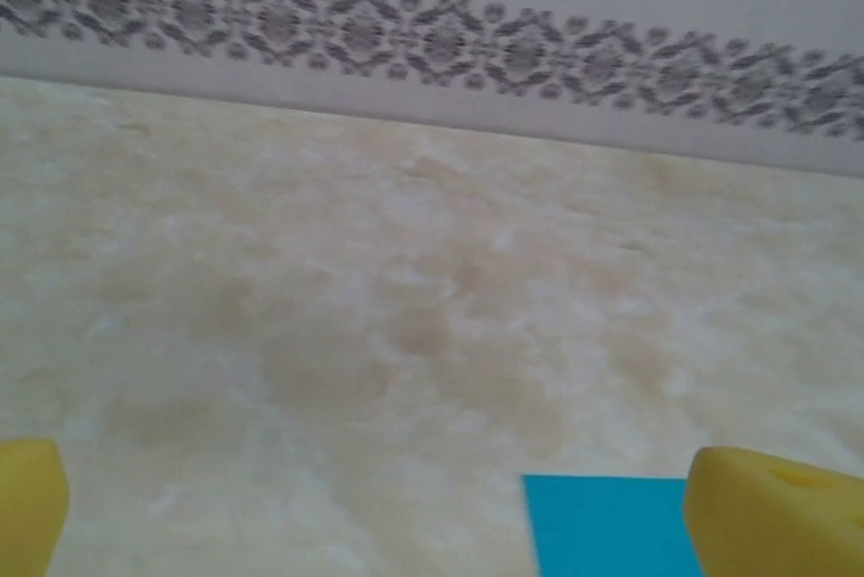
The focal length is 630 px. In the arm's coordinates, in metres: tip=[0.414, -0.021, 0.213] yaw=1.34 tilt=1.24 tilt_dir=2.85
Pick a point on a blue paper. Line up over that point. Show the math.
Blue paper: at (615, 557)
Spot straight below the gripper: below the image
Offset right in the image ≈ 0.148 m
Offset up in the image ≈ 0.060 m
Image right, in the arm's axes = (cos(yaw), sin(yaw)) = (cos(1.34), sin(1.34)) = (0.229, 0.973)
Image up, in the arm's axes = (-sin(yaw), cos(yaw)) = (-0.973, 0.229)
Move = offset right · image right + offset up · image up = 0.148 · (0.229, 0.973) + 0.060 · (-0.973, 0.229) = (-0.024, 0.158) m
New position = tip + move = (0.414, -0.021) + (-0.024, 0.158) = (0.390, 0.137) m
Length of the move = √((-0.024)² + 0.158²) = 0.160 m
Lined up before moving (within 0.02 m)? 0.160 ≥ 0.02, so no
